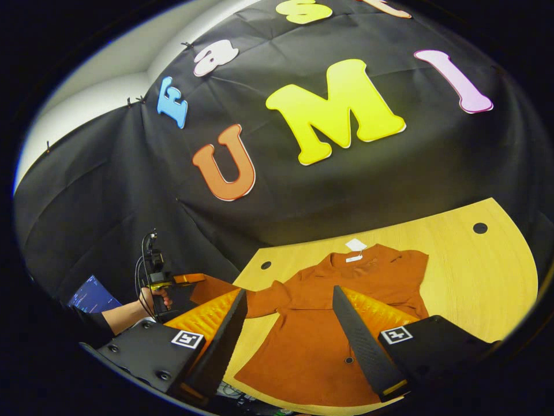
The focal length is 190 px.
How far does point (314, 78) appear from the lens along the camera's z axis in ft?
0.88

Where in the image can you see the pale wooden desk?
[483, 277]

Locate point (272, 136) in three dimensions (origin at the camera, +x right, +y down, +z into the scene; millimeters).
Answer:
(-12, -179, 380)

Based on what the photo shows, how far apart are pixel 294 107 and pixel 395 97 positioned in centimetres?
19.7

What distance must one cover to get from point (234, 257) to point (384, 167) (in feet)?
2.45

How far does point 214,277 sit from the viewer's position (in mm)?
884

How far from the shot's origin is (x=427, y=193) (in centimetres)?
27.6

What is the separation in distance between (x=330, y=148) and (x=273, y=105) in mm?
161

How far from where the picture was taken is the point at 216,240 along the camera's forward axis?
0.79 m

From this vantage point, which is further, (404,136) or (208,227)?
(208,227)

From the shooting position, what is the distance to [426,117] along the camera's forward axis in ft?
0.67

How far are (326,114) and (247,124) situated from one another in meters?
0.19

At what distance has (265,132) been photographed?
381 mm

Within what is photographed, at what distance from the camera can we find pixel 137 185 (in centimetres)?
72.4

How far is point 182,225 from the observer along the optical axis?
30.71 inches

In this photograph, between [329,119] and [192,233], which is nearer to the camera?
[329,119]

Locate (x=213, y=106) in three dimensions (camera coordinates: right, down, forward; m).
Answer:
(-0.172, -0.303, 0.401)

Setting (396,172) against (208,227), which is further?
(208,227)
